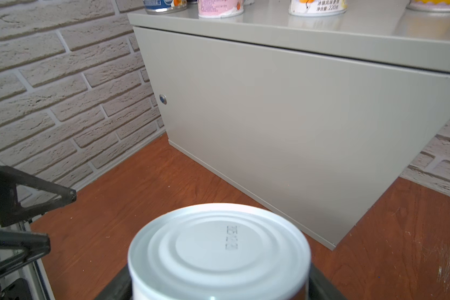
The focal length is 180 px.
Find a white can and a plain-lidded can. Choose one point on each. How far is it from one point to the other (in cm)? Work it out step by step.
White can: pixel (219, 259), depth ~ 7.2 cm
Plain-lidded can: pixel (316, 10), depth ~ 23.0 cm
Difference in the image plane ~ 24.6 cm
Depth difference = 23.0 - 7.2 = 15.8 cm
Straight-line distance = sqrt(difference in the image plane**2 + depth difference**2) = sqrt(24.6**2 + 15.8**2) = 29.2 cm
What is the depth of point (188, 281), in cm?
6.2
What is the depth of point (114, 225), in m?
0.45
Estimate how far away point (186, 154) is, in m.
0.59
